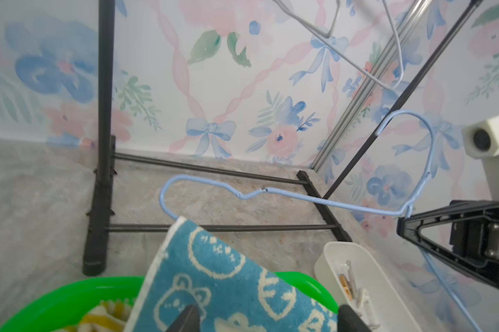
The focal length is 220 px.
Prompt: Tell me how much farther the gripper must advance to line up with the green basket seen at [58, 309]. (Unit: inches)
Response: ~2.8 inches

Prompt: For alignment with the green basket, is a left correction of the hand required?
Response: yes

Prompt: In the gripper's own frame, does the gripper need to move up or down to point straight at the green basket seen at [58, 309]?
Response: down

